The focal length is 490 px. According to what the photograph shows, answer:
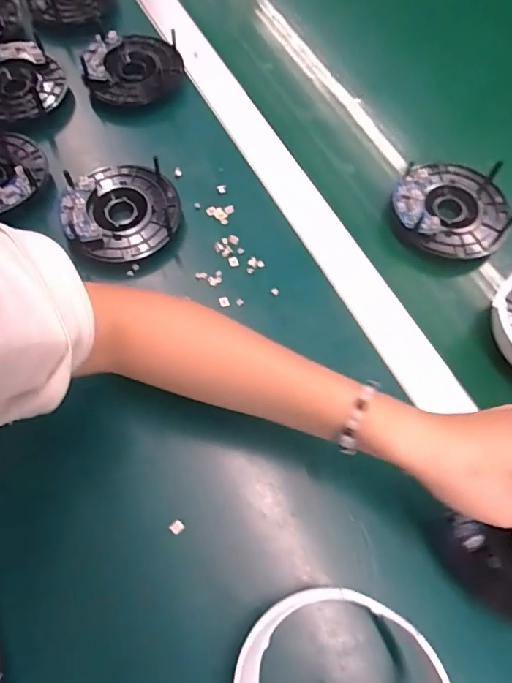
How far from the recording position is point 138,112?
0.501m

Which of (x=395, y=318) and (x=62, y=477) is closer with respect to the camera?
(x=62, y=477)

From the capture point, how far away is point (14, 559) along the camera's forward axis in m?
0.318

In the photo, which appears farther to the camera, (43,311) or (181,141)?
(181,141)

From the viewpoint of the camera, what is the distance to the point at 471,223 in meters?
0.449

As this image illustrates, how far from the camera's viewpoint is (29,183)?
0.428m

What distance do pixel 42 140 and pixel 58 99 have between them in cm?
5.2

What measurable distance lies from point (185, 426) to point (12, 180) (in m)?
0.272

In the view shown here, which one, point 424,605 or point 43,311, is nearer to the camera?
point 43,311

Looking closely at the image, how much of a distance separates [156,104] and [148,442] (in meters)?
0.347

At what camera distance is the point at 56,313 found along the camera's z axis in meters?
0.251

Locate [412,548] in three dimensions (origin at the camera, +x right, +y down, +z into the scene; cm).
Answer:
(10.2, 13.8, 33.0)

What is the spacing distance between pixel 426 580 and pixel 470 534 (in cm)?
5.0

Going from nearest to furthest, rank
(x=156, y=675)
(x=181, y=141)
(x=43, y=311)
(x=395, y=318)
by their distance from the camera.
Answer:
(x=43, y=311) → (x=156, y=675) → (x=395, y=318) → (x=181, y=141)

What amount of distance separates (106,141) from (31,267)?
290 millimetres

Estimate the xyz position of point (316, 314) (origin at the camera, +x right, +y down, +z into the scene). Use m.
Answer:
(0.048, -0.021, 0.413)

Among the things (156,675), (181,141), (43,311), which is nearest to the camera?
(43,311)

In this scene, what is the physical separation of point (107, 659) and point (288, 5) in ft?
4.036

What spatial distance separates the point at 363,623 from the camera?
1.058 feet

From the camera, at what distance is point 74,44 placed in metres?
0.528

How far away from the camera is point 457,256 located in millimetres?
439

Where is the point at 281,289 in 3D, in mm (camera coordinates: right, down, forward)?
(20, -42, 422)

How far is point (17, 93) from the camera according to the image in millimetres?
489
